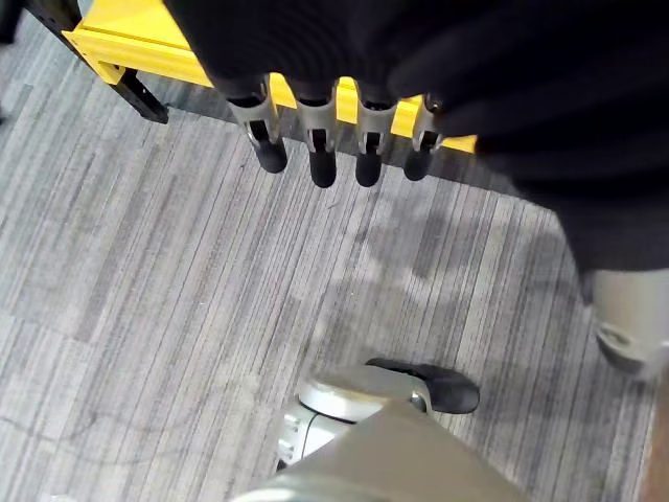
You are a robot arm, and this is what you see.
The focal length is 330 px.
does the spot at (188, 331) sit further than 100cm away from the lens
No.
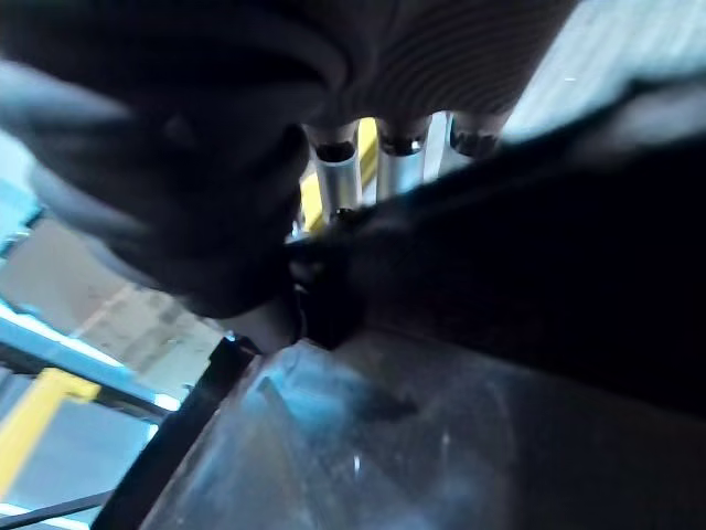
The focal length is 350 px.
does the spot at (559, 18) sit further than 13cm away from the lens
No.
